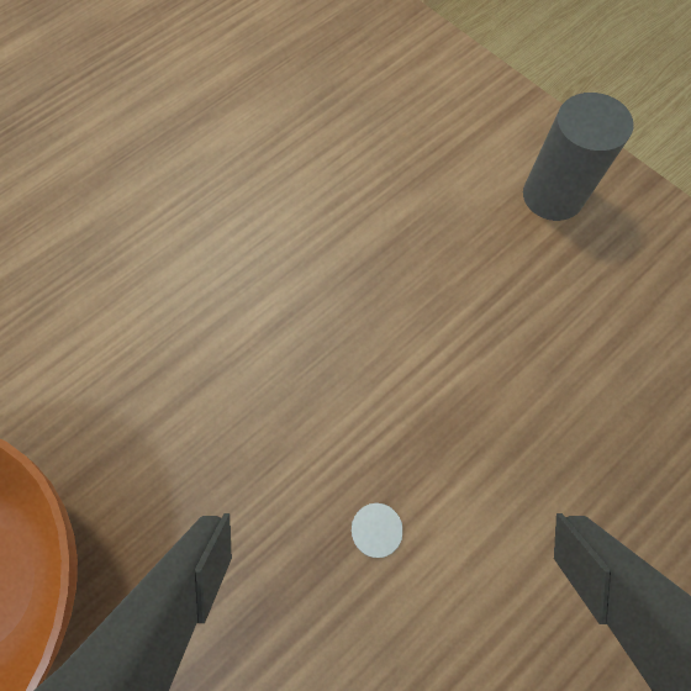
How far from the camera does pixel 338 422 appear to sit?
252 millimetres

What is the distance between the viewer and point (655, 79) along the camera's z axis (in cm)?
151.2

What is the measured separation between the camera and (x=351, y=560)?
0.755 feet

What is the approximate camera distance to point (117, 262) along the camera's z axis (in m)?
0.29

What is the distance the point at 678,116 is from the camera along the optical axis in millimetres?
1462

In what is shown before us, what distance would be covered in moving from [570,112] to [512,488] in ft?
0.59

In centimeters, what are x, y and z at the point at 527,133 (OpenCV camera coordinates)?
(11.1, -12.9, 30.7)

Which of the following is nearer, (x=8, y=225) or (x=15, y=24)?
(x=8, y=225)

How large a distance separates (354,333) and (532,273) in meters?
0.10

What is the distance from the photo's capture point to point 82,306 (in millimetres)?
280

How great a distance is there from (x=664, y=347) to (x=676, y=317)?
0.02 meters

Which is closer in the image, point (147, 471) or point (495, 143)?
point (147, 471)

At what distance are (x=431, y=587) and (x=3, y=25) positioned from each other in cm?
45.8

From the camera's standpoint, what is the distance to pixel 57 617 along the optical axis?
0.604 ft

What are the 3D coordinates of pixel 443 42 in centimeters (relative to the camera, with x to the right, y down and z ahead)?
(6.5, -20.2, 33.5)

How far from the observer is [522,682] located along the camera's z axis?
211 millimetres

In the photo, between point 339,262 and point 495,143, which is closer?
point 339,262

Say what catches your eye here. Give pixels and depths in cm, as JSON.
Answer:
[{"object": "coin", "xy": [376, 529], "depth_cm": 23.2}, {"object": "cylinder", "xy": [576, 154], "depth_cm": 23.8}]
